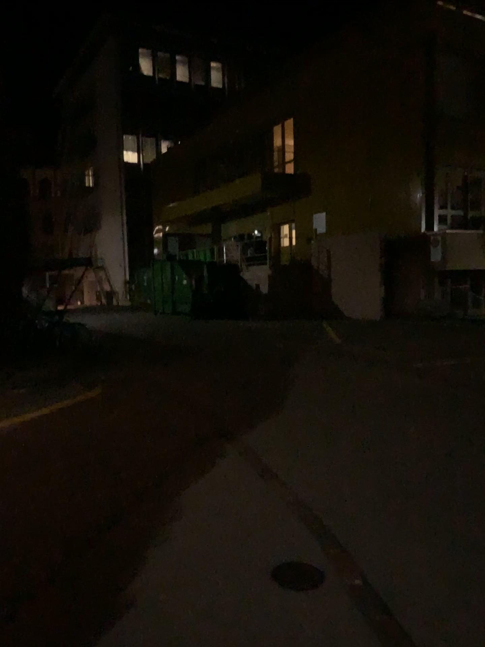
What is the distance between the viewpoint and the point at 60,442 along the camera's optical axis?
4.91 metres

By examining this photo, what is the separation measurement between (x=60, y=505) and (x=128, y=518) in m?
0.51

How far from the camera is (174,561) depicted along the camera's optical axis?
9.27ft

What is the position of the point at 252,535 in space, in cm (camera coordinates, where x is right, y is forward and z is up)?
(6, 312, -127)

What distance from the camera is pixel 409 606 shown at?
2.45 m

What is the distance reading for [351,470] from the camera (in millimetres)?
4172

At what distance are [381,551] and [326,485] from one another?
3.13 ft

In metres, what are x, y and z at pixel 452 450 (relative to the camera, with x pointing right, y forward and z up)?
(1.79, 4.59, -1.14)

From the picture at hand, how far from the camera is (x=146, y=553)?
9.52ft

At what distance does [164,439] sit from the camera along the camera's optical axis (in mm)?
4961

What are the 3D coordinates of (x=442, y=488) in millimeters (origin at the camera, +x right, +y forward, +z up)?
(1421, 3822, -1213)

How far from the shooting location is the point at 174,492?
373cm

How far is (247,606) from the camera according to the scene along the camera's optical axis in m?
2.46

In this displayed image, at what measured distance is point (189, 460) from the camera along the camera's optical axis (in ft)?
14.5
